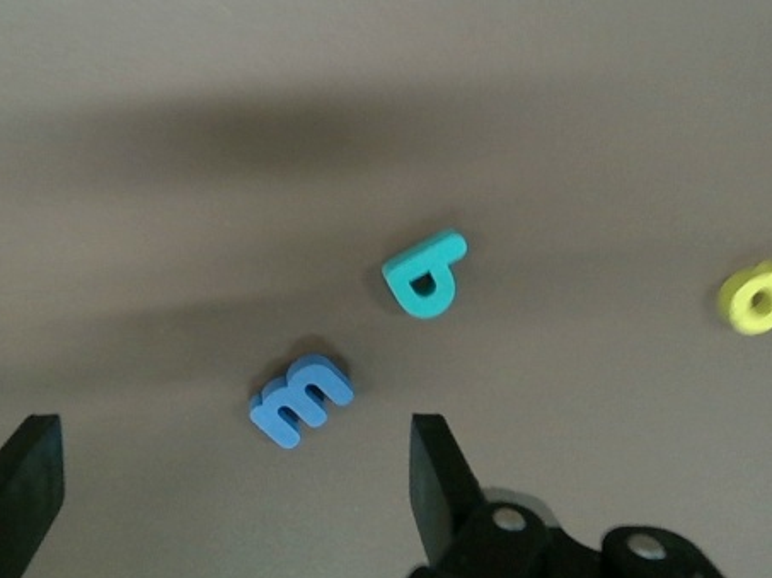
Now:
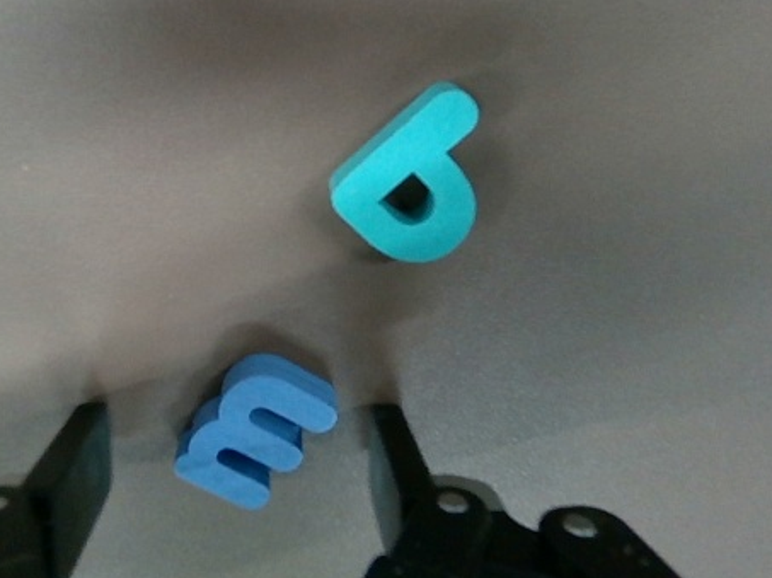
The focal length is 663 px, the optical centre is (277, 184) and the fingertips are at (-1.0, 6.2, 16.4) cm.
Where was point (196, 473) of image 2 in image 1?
[263, 419]
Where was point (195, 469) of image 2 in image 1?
[262, 417]
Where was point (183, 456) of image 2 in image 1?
[258, 406]
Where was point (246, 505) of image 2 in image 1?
[284, 445]
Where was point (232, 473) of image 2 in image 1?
[283, 422]
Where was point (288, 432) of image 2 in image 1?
[323, 402]
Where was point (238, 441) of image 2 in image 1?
[293, 403]
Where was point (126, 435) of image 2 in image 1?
[221, 390]
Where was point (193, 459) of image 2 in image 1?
[263, 410]
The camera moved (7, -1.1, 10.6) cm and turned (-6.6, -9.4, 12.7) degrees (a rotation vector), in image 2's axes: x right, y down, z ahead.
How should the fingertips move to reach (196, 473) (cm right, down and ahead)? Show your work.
Same point in image 1: (263, 419)
Lens distortion: small
Without the rotation = (263, 419) rotated by (6.6, 9.4, -12.7) degrees = (413, 325)
Disparity in x = 413 - 196 = 217 px
Pixels from centre = 413 - 277 = 136 px
Depth = (focal length * move right - pixels from centre * move ahead) / disparity = (663 * 7 - 136 * 10.6) / 217 = (4641 - 1441.6) / 217 = 3199.4 / 217 = 14.7 cm
Right of the camera = (x - centre x) * depth / focal length = (196 - 277) * 14.7 / 663 = -1.8 cm
Down from the camera = (y - centre y) * depth / focal length = (473 - 184) * 14.7 / 663 = 6.4 cm
Offset = (right, down, depth) - fingertips = (-1.8, 6.4, 14.7) - (-1.0, 6.2, 16.4) = (-0.8, 0.2, -1.7) cm
Between the fingers? yes
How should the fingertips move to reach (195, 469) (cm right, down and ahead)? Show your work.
Same point in image 1: (262, 417)
Lens distortion: small
Without the rotation = (262, 417) rotated by (6.6, 9.4, -12.7) degrees = (412, 323)
Disparity in x = 412 - 195 = 217 px
Pixels from centre = 412 - 277 = 135 px
Depth = (focal length * move right - pixels from centre * move ahead) / disparity = (663 * 7 - 135 * 10.6) / 217 = (4641 - 1431) / 217 = 3210 / 217 = 14.8 cm
Right of the camera = (x - centre x) * depth / focal length = (195 - 277) * 14.8 / 663 = -1.8 cm
Down from the camera = (y - centre y) * depth / focal length = (469 - 184) * 14.8 / 663 = 6.4 cm
Offset = (right, down, depth) - fingertips = (-1.8, 6.4, 14.8) - (-1.0, 6.2, 16.4) = (-0.8, 0.2, -1.6) cm
Between the fingers? yes
